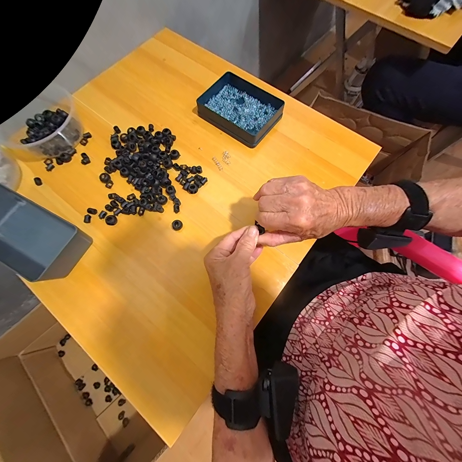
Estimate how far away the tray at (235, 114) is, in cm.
41.0
